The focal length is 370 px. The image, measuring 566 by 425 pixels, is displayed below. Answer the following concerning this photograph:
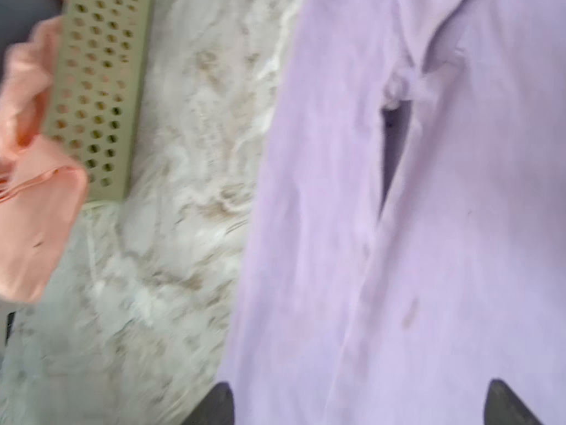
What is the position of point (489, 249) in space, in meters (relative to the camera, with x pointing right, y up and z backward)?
(0.097, -0.017, -0.160)

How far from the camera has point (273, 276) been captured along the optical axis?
262 millimetres

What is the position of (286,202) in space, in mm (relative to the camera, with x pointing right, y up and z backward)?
(5, 7, -263)

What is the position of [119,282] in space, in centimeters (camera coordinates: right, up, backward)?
(-15.9, -6.4, -42.5)

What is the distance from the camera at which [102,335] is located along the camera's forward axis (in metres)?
0.434

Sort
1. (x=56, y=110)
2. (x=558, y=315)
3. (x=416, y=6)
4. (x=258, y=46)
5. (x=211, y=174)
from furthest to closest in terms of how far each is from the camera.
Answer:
(x=56, y=110), (x=211, y=174), (x=258, y=46), (x=416, y=6), (x=558, y=315)

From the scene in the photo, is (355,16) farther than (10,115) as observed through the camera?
No

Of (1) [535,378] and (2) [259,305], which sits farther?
(2) [259,305]

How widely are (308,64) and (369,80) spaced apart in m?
0.061

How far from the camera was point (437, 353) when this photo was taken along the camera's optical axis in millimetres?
172

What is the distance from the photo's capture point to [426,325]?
17.8 cm

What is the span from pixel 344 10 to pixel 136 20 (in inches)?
12.08

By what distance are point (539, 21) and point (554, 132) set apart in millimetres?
54

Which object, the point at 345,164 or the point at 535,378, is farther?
the point at 345,164

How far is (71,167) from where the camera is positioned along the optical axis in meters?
0.374

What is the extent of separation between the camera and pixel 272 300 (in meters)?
0.259

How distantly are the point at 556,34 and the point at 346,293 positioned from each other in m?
0.166

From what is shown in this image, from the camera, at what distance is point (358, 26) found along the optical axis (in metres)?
0.237

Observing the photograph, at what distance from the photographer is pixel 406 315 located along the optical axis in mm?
186

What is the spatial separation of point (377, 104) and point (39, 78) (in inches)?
12.11

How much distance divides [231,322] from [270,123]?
0.463 feet

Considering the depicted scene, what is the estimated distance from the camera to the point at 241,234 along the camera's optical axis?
296mm

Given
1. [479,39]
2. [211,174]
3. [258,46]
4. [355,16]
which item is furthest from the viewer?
[211,174]
